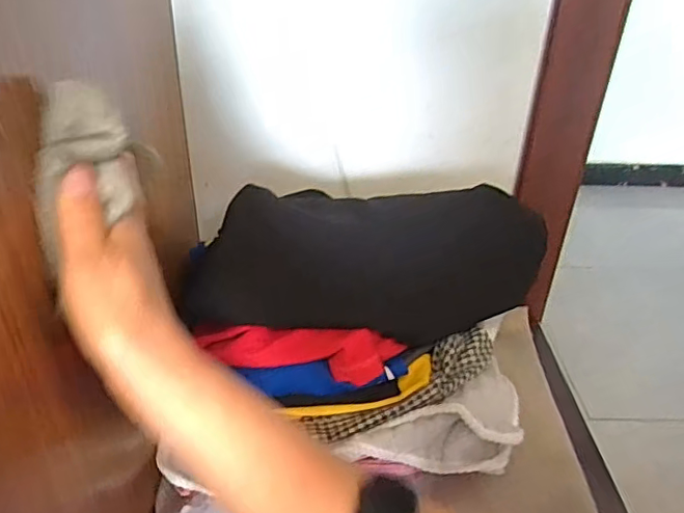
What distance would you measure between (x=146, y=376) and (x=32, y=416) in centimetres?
5.8

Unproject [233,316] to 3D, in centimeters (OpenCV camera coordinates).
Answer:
(-9.0, 5.0, 47.5)

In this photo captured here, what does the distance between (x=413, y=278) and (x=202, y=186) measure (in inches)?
9.54

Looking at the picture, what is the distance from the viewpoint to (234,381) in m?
0.28

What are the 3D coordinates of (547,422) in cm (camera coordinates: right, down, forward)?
(18.8, 15.3, 53.4)

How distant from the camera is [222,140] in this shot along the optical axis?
0.59 m

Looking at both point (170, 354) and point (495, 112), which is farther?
point (495, 112)

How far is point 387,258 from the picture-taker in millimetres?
518

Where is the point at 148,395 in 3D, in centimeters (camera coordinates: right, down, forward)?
(-8.9, 6.4, 26.3)

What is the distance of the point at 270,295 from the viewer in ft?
1.60

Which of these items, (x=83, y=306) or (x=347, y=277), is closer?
(x=83, y=306)

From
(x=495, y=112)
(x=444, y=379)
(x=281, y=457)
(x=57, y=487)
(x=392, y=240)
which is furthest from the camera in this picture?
(x=495, y=112)

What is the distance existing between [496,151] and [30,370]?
1.536 feet

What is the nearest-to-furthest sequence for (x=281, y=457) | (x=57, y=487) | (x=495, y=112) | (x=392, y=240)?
(x=281, y=457), (x=57, y=487), (x=392, y=240), (x=495, y=112)

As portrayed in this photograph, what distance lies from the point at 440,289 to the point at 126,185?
30.8 cm

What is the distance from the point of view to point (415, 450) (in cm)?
45.5

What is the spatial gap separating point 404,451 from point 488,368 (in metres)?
0.11

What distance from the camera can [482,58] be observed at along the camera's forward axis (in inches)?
22.32

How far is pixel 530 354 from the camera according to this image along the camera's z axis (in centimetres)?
60.5

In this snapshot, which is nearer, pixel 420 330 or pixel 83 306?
pixel 83 306

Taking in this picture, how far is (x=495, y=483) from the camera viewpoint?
479 mm

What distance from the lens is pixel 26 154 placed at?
10.31 inches

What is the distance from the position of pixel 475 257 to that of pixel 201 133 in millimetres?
289
